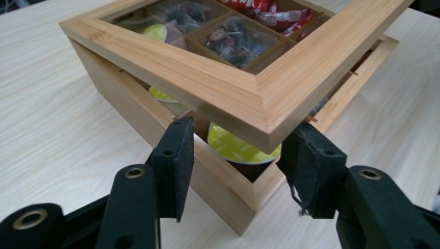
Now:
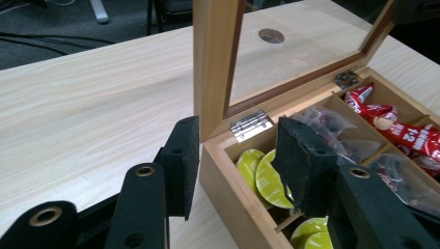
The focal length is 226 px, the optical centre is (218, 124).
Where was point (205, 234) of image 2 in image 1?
[103, 123]
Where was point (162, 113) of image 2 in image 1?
[64, 52]
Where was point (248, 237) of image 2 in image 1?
[118, 97]
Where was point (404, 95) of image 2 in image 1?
out of view
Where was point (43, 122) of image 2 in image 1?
out of view
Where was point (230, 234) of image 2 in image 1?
[125, 118]
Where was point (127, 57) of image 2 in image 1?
[28, 18]
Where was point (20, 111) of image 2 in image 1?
out of view
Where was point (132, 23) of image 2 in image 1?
hidden
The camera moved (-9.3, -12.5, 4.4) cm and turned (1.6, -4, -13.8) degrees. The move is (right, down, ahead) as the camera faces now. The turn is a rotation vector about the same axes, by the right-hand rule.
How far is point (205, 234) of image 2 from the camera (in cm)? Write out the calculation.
Same point in image 1: (103, 123)
Lens distortion: small
Corrected for the turn = (103, 123) rotated by (-1.6, 4, 13.8) degrees = (125, 105)
Shift in y = 105 - 234 = -129 px
Pixels from centre = 105 - 124 = -19 px
Depth = (focal length * move down - pixels from centre * move ahead) / shift = (226 * (-12.5) - (-19) * 4.4) / (-129) = (-2825 - (-83.6)) / (-129) = -2741.4 / (-129) = 21.3 cm
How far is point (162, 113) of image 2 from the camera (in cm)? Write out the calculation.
Same point in image 1: (64, 52)
Lens distortion: small
Corrected for the turn = (64, 52) rotated by (-1.6, 4, 13.8) degrees = (107, 31)
Shift in y = 31 - 113 = -82 px
Pixels from centre = 31 - 124 = -93 px
Depth = (focal length * move down - pixels from centre * move ahead) / shift = (226 * (-12.5) - (-93) * 4.4) / (-82) = (-2825 - (-409.2)) / (-82) = -2415.8 / (-82) = 29.5 cm
